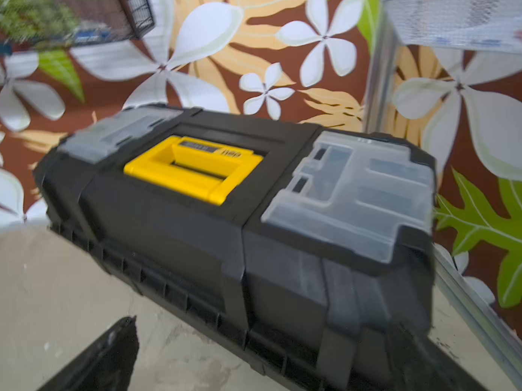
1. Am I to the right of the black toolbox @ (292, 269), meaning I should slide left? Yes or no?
no
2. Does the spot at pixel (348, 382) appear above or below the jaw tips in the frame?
below
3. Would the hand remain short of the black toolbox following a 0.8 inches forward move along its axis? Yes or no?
yes
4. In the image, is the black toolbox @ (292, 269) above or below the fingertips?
above
